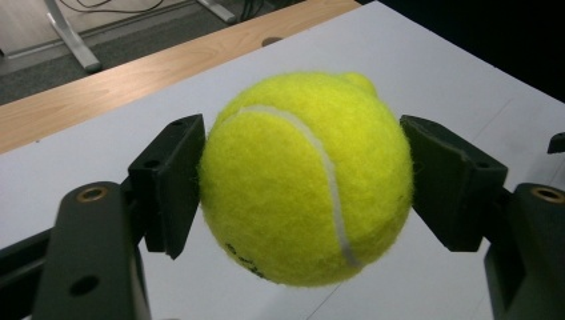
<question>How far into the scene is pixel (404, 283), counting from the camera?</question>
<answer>Roughly 25.1 centimetres</answer>
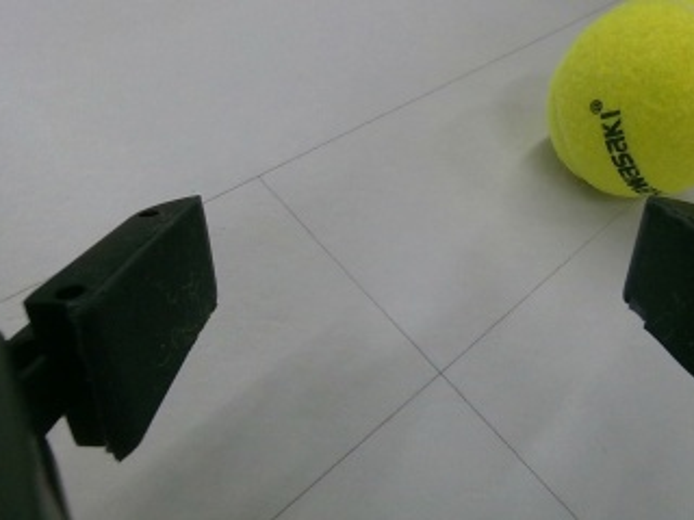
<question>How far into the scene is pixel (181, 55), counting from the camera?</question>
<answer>Roughly 20.7 centimetres</answer>
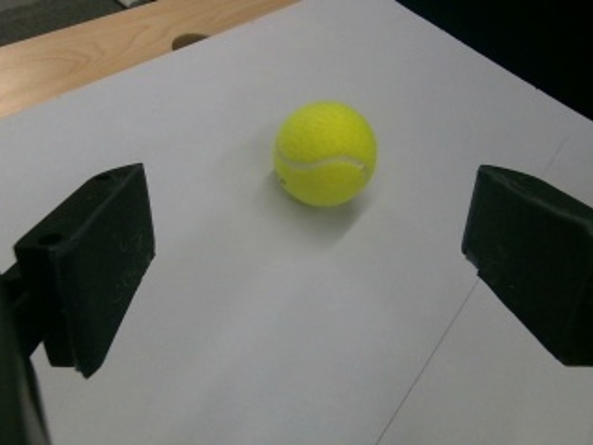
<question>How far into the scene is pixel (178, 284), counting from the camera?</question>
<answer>Roughly 22.3 centimetres</answer>
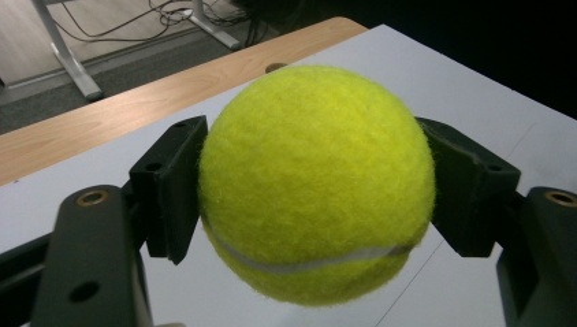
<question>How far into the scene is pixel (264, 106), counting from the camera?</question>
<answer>Roughly 7.7 centimetres</answer>
